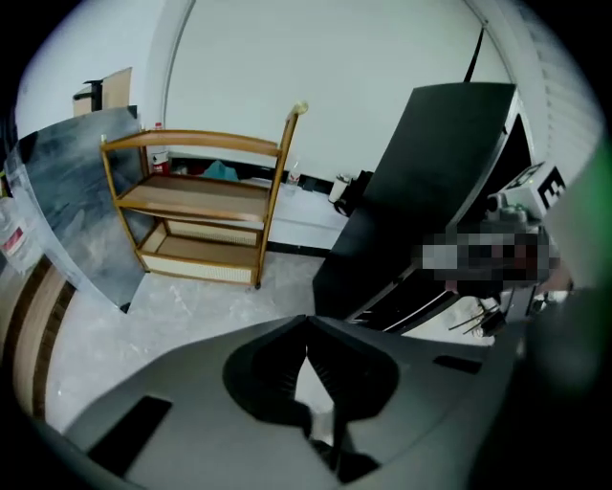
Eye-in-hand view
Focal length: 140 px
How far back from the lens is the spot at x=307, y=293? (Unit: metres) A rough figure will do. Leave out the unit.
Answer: 0.86
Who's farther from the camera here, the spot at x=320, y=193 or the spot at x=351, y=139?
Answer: spot at x=320, y=193
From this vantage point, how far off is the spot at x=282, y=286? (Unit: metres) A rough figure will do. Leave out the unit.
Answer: 0.85
